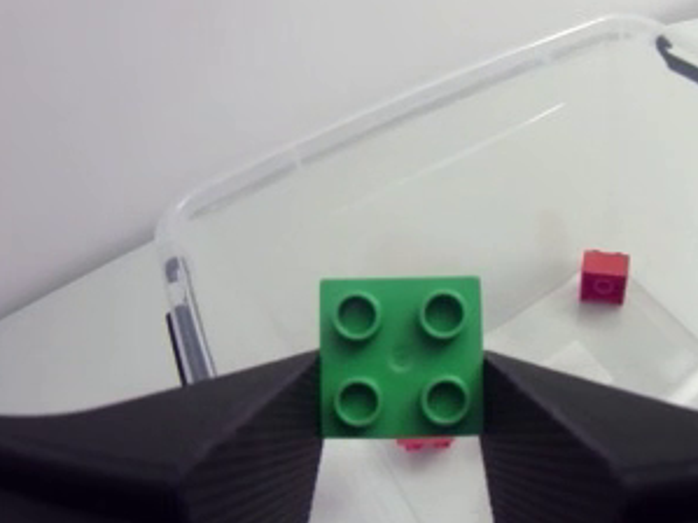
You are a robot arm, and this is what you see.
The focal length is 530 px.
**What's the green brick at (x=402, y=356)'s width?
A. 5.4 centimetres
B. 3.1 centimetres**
B. 3.1 centimetres

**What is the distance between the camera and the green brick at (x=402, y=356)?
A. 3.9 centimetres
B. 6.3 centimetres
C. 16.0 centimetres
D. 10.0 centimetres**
D. 10.0 centimetres

